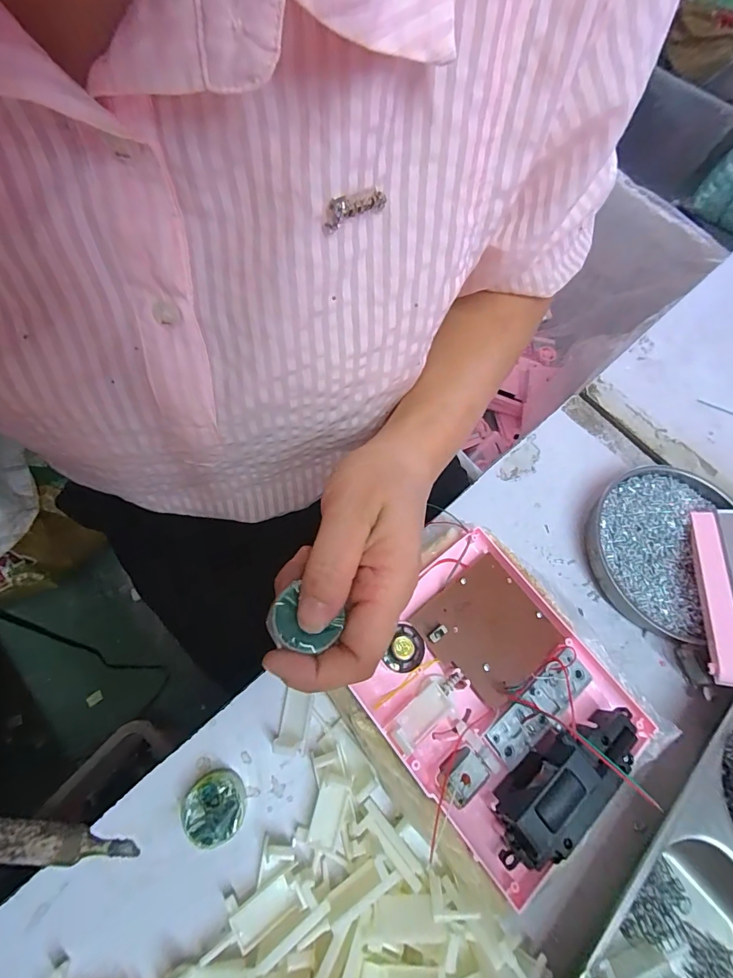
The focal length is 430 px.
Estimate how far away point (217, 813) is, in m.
0.238
